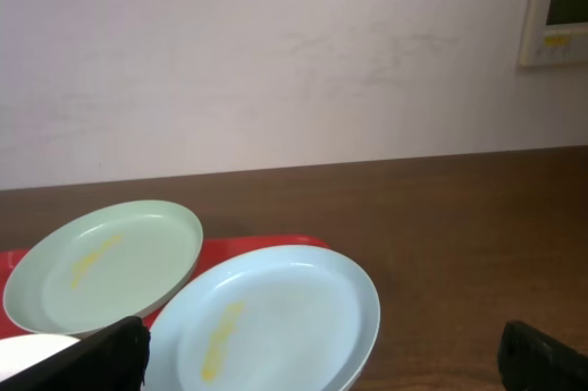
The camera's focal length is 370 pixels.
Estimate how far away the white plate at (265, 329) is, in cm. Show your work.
True span ≈ 18.3 cm
Opposite edges: (152, 326), (377, 326)
Span in the image = 377 − 152 = 225 px
Distance from the camera = focal length × true span / span in the image = 370 × 18.3 / 225 = 30.1 cm
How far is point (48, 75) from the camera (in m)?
0.548
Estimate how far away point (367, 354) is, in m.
0.248
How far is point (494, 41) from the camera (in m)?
0.559
